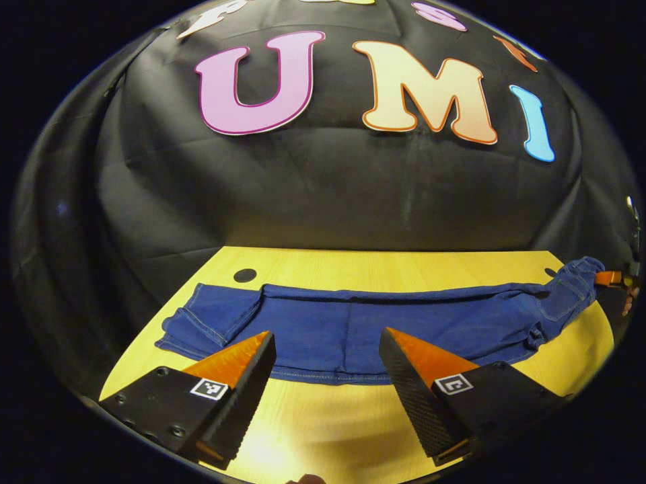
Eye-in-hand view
Prompt: Need the camera-distance difference: the wooden desk seen at (379, 265) minus the spot at pixel (404, 132).
Response: 12.5 cm.

Prompt: Find the distance between the spot at pixel (468, 139) and the camera.
Response: 35.1 cm.

Prompt: Could you estimate how far the spot at pixel (396, 107) is from the camera?
Response: 33.8 cm.

Prompt: Which is closer: the spot at pixel (332, 397), the spot at pixel (215, 323)?
Response: The spot at pixel (332, 397).

Prompt: Between the spot at pixel (404, 132) and the wooden desk seen at (379, 265), what's the distance?
Response: 34.7 cm.

Prompt: Depth ordering question: the spot at pixel (297, 93) in front of the spot at pixel (366, 394) relative to the camera? Write 1 for yes and 0 for no.
Response: 0

Prompt: Estimate how far the spot at pixel (332, 397) lies from the spot at pixel (215, 323) in the physical scene.
Response: 23.1 cm.

